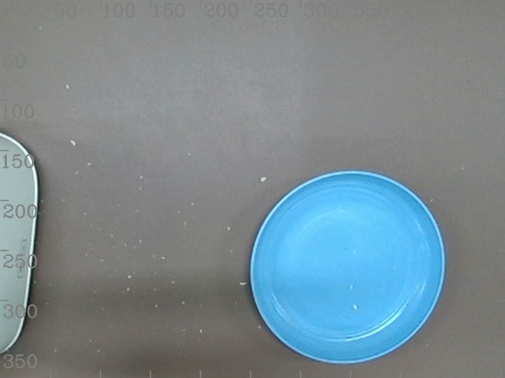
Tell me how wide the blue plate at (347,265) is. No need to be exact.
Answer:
0.20 metres
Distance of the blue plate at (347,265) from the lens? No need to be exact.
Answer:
0.55 metres
